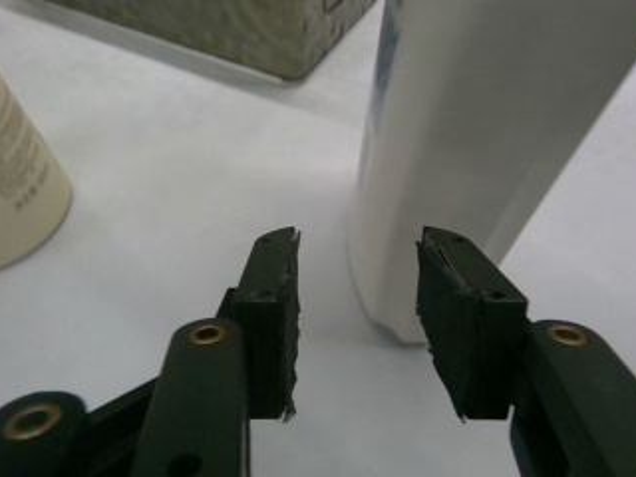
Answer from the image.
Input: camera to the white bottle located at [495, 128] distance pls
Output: 10.0 cm
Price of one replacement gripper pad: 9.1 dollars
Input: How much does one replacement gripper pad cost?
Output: 9.1 dollars
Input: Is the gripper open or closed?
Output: Open
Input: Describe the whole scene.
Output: Two dark gripper fingers with brass-coloured fittings come in from the bottom of the view, over a white surface. A tall white container stands by the right finger, and part of a cream-coloured container with printed text is at the left edge. The lower part of a greyish-green, mottled object shows at the top.
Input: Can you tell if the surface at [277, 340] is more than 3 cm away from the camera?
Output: yes
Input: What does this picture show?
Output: A black two-fingered gripper reaches toward a tall white container standing on a white surface.
